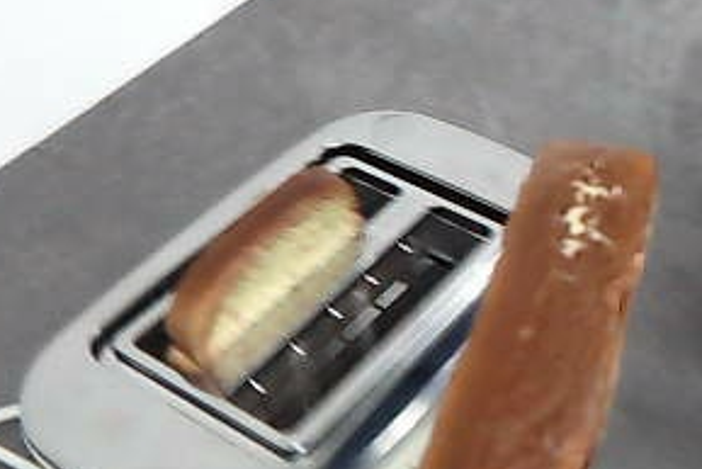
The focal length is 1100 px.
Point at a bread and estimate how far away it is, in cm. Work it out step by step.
Position in the image: (263, 275)
Edges: (176, 364), (351, 189)
Size in the image = sqrt((351 - 176)^2 + (364 - 189)^2) = 247 px
Real size ≈ 10.4 cm
Distance from the camera = focal length * real size / size in the image = 1100 * 10.4 / 247 = 46.3 cm
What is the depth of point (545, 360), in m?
0.114
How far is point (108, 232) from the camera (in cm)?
77.5
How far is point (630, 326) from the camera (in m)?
0.698
